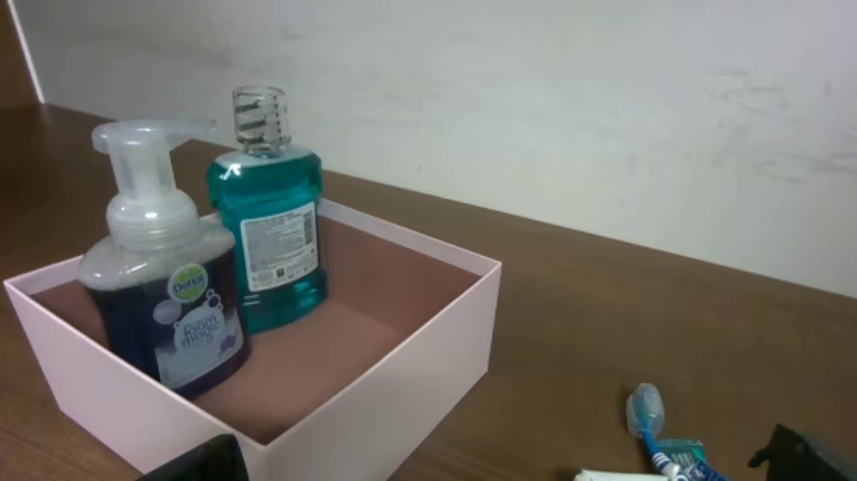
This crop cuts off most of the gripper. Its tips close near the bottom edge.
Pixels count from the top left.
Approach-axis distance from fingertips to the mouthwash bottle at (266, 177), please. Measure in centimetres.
Around 25.1 centimetres to go.
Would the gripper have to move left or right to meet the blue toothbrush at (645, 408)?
That's right.
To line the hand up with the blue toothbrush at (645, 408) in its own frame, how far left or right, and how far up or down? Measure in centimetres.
Move the gripper 10.2 centimetres to the right and 14.4 centimetres down.
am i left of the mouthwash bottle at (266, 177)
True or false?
False.
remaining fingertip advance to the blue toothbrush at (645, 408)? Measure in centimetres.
19.3 centimetres ahead.
